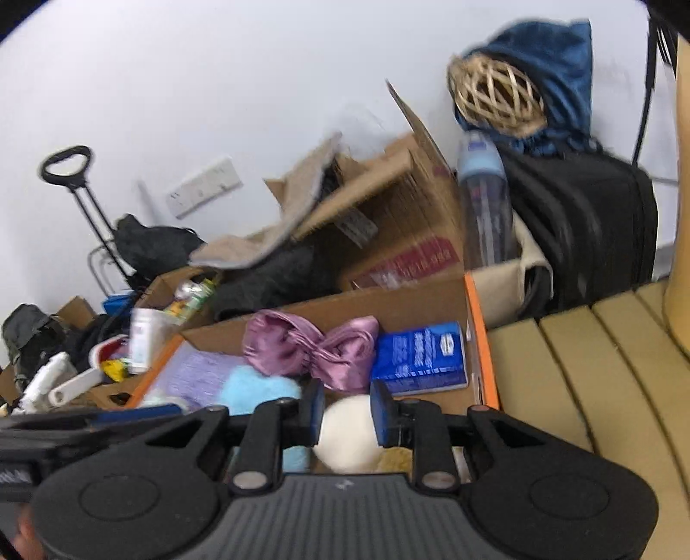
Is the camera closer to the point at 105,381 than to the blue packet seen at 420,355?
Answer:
No.
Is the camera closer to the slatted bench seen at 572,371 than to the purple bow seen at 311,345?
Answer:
Yes.
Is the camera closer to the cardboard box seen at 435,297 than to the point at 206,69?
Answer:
Yes.
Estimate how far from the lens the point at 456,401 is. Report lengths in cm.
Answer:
~22.5 cm.
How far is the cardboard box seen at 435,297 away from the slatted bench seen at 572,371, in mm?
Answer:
~128 mm.
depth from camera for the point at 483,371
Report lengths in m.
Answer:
~0.157 m.
